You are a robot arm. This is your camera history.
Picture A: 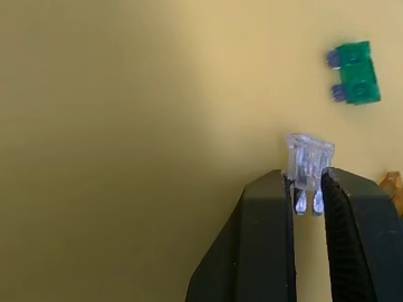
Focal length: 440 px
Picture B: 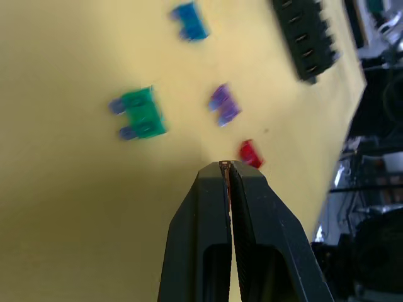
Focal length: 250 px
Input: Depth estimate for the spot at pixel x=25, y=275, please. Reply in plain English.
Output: That's 2.4 in.
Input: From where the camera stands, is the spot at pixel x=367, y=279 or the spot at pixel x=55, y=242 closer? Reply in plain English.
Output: The spot at pixel x=55, y=242 is nearer the lens.
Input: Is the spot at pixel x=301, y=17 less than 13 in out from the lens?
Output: yes
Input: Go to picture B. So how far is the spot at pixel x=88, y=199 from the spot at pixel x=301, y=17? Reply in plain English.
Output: Close to 8.7 in.
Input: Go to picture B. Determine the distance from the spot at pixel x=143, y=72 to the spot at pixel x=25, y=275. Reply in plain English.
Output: They're about 3.2 in apart.
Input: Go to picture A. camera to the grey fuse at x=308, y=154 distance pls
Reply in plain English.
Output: Estimated at 4.1 in.
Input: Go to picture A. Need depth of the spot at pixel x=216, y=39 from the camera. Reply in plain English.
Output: The spot at pixel x=216, y=39 sits about 3.9 in away.
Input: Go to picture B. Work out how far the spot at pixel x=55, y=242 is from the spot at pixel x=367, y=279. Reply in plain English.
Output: About 11.0 in, straight-line.
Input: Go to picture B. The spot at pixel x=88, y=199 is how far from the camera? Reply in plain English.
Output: About 3.0 in.
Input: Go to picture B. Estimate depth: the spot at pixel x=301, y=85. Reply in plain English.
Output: 9.4 in.
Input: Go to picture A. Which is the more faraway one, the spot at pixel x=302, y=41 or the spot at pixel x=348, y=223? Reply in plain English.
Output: The spot at pixel x=302, y=41 is farther.
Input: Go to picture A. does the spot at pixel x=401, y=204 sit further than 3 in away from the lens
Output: yes
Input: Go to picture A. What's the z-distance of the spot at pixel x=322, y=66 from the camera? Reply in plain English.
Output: The spot at pixel x=322, y=66 sits about 4.8 in away.
